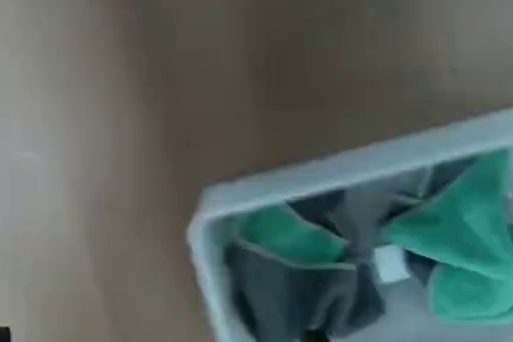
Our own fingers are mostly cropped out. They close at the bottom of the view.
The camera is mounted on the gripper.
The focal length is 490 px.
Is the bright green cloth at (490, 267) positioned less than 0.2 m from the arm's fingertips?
no
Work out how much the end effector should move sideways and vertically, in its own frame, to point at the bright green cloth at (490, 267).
0.237 m right, 0.045 m down
